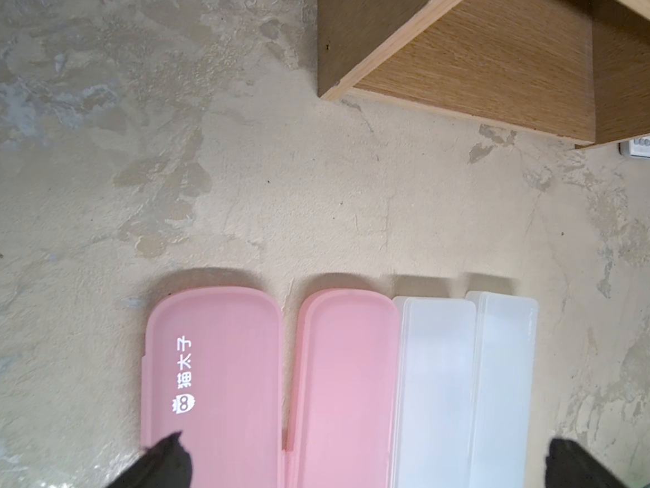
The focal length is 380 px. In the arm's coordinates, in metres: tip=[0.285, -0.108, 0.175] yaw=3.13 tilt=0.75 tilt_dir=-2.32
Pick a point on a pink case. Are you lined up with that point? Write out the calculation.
Pink case: at (211, 362)
Where the gripper would land if it went straight down: (242, 353)
Offset right in the image ≈ -0.017 m
Offset up in the image ≈ -0.003 m
Image right, in the arm's axes = (cos(yaw), sin(yaw)) = (cos(3.13), sin(3.13)) = (-1.000, 0.012)
Image up, in the arm's axes = (-sin(yaw), cos(yaw)) = (-0.012, -1.000)
Move = offset right × image right + offset up × image up = -0.017 × (-1.000, 0.012) + (-0.003) × (-0.012, -1.000) = (0.017, 0.003) m
Goal = tip + move = (0.285, -0.108) + (0.017, 0.003) = (0.302, -0.105) m
Distance to move = √(0.017² + 0.003²) = 0.017 m
Lined up (within 0.02 m)? 0.017 < 0.02, so yes
